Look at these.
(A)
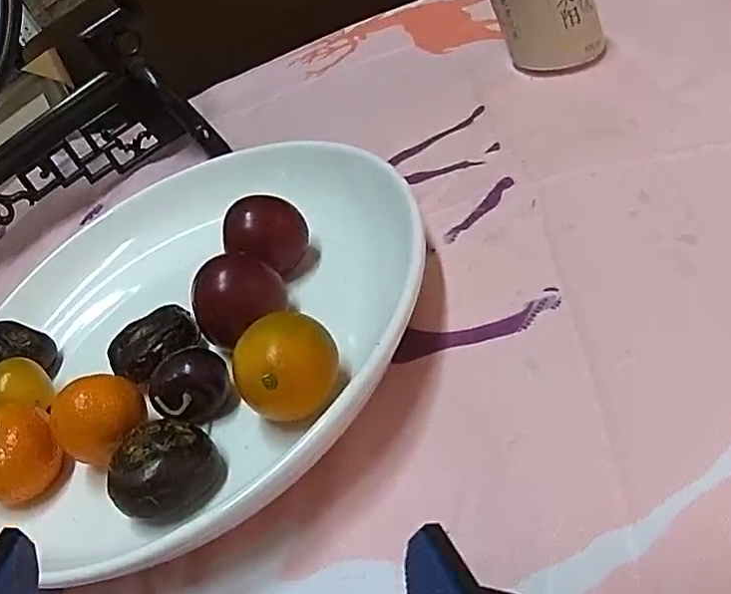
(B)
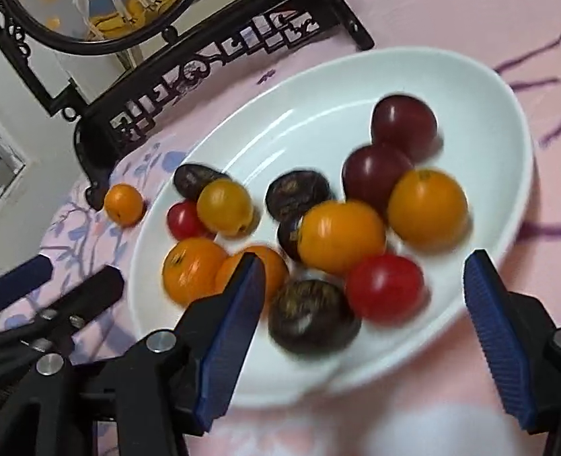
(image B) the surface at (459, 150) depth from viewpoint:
210 mm
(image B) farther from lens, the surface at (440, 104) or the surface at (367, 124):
The surface at (367, 124)
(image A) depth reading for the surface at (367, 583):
163 mm
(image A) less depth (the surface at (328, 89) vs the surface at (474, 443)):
The surface at (474, 443)
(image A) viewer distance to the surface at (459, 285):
239 mm
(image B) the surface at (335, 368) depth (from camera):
174 mm
